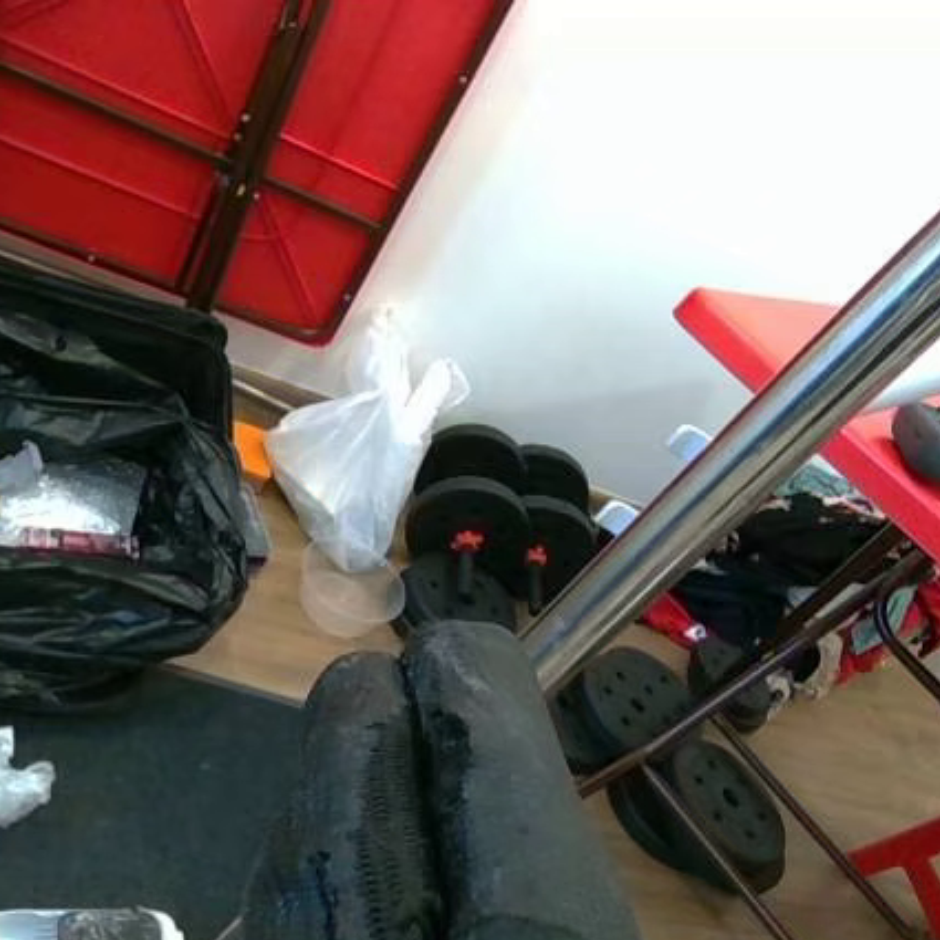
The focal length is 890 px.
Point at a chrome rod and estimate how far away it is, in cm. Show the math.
Pixel: (792, 408)
Edge pixels: (783, 373), (838, 427)
Span in pixels = sqrt((838 - 783)**2 + (427 - 373)**2) = 77 px
Actual span ~ 1.4 cm
Distance from the camera = focal length * actual span / span in pixels = 890 * 1.4 / 77 = 16.2 cm
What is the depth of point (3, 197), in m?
1.163
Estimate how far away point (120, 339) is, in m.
1.031
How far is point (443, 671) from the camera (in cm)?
8.1
